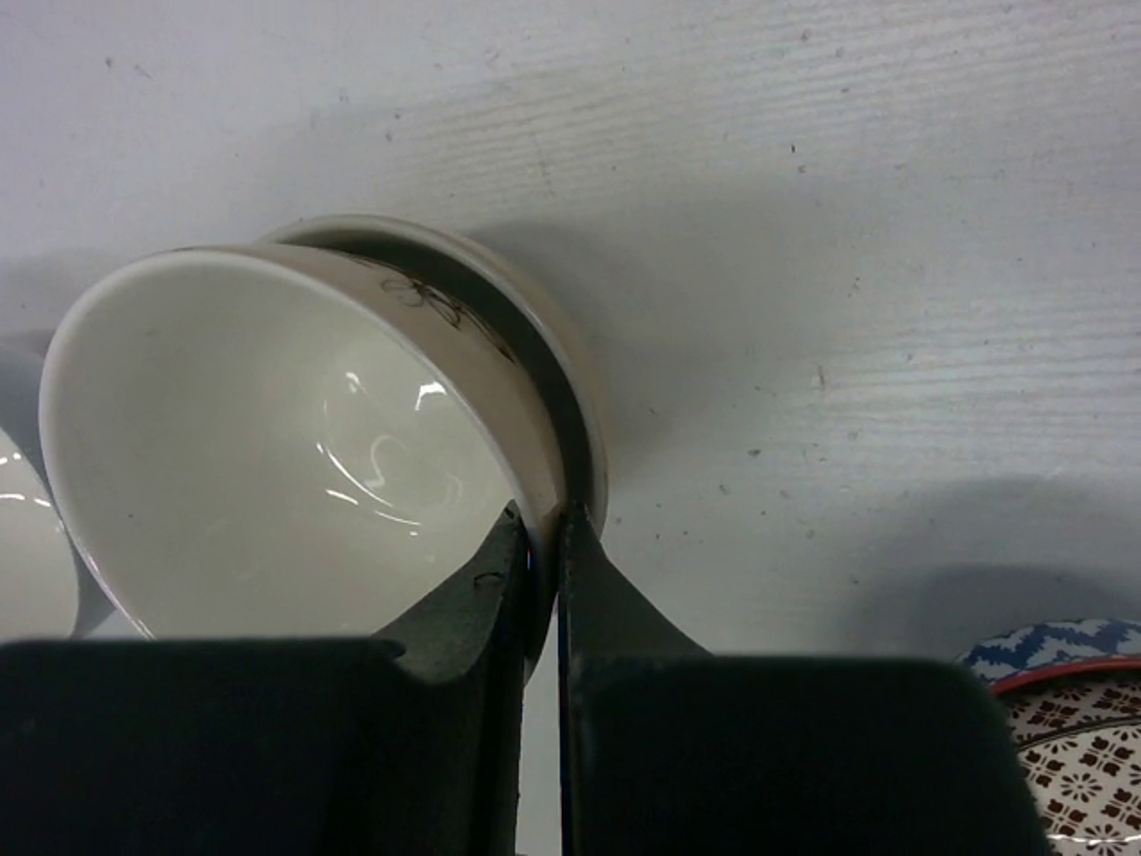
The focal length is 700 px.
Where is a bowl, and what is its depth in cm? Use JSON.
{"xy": [305, 448], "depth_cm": 18.6}
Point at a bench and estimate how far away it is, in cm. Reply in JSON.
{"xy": [856, 268], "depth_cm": 18.3}
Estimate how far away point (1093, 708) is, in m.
0.142
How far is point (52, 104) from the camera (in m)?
0.234
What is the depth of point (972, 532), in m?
0.198
